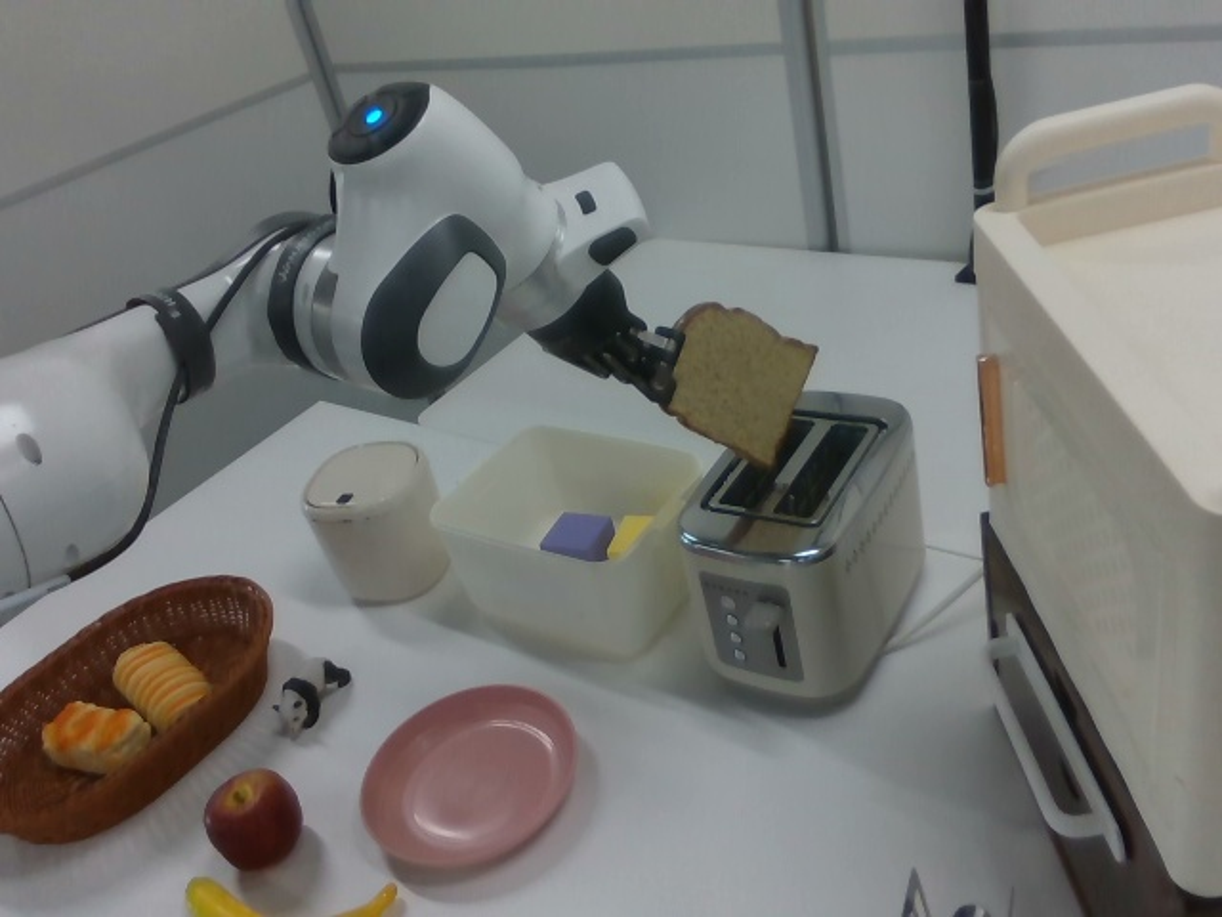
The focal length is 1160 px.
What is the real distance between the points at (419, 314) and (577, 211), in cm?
15.7
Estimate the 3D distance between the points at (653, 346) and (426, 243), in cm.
22.9
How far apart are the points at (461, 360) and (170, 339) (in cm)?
16.9
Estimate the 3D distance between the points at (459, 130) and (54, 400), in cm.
27.4
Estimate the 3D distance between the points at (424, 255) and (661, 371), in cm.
25.3
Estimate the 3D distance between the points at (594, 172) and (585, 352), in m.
0.126
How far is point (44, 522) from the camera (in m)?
0.520
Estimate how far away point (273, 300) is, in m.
0.715
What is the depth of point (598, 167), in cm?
78.9
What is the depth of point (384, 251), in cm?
66.6
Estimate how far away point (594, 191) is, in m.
0.775
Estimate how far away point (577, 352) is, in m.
0.830
